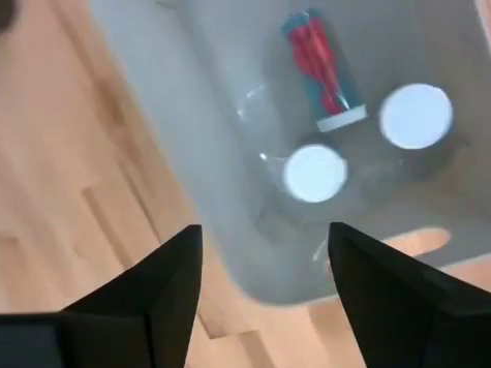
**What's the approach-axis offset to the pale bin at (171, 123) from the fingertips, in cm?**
6.4 cm

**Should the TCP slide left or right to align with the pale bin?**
left

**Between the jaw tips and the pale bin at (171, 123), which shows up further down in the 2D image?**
the jaw tips

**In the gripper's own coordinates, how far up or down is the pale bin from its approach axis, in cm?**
2.6 cm up

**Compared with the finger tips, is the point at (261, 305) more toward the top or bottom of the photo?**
bottom

